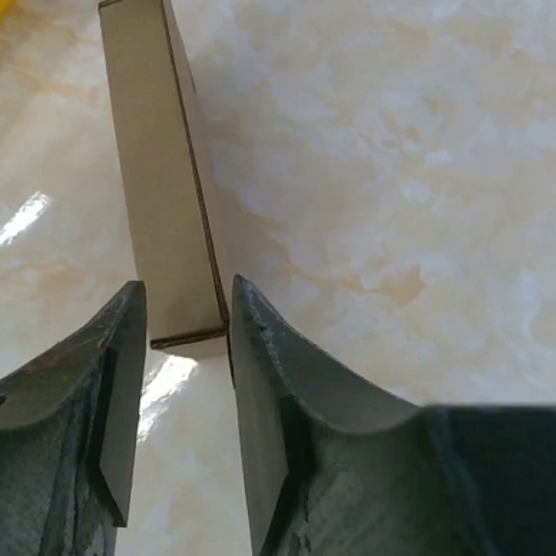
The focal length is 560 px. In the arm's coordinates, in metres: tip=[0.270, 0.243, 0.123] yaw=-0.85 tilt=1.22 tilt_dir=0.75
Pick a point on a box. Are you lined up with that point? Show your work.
Box: at (179, 248)
Where the gripper would land if lowered straight down: (196, 309)
Offset right in the image ≈ -0.006 m
Offset up in the image ≈ 0.019 m
Image right, in the arm's axes = (cos(yaw), sin(yaw)) = (cos(-0.85), sin(-0.85)) = (0.660, -0.751)
Image up, in the arm's axes = (-sin(yaw), cos(yaw)) = (0.751, 0.660)
Move = offset right × image right + offset up × image up = -0.006 × (0.660, -0.751) + 0.019 × (0.751, 0.660) = (0.010, 0.017) m
Goal = tip + move = (0.270, 0.243) + (0.010, 0.017) = (0.280, 0.260) m
Distance to move = √(0.010² + 0.017²) = 0.01972 m
Lined up (within 0.02 m)? 0.01972 < 0.02, so yes
